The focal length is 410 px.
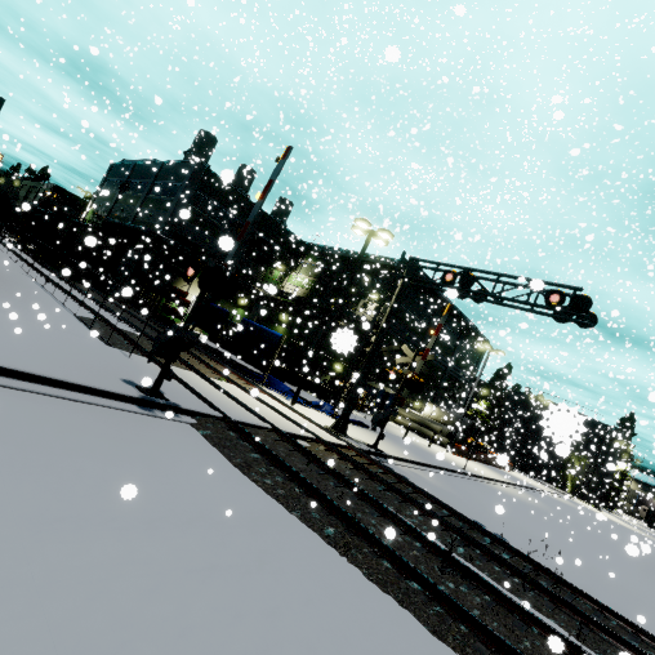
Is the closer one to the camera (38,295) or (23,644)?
(23,644)

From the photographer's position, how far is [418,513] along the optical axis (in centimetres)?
1192

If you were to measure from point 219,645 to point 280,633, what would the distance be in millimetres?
832

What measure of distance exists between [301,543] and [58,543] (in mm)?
3816

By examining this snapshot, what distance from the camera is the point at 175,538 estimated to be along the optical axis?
5530 mm

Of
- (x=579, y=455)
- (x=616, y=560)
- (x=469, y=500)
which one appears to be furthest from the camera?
(x=579, y=455)

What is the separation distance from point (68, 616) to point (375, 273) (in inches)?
1587

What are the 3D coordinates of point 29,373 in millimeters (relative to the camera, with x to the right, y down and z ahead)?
(-6003, 917, 8309)

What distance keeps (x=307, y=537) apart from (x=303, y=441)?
7.32 metres

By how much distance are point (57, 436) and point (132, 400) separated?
317 centimetres

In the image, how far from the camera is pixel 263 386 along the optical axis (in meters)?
24.4

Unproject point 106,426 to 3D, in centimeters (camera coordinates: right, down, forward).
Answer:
(-436, 194, 818)

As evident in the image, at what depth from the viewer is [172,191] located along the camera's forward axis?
41017mm

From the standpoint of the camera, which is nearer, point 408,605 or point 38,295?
point 408,605

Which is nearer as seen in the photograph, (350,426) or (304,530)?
(304,530)

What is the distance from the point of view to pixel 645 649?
31.5 ft

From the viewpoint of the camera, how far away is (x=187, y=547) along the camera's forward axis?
5450mm

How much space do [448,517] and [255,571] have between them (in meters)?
9.50

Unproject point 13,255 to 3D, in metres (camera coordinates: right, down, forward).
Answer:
(-24.00, -5.49, 31.40)

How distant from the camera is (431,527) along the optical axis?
11.3 m

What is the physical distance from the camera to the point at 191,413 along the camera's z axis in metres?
11.2

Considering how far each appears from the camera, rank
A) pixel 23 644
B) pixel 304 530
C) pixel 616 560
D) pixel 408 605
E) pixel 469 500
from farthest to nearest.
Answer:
pixel 616 560
pixel 469 500
pixel 304 530
pixel 408 605
pixel 23 644

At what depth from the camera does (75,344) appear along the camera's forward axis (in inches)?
488
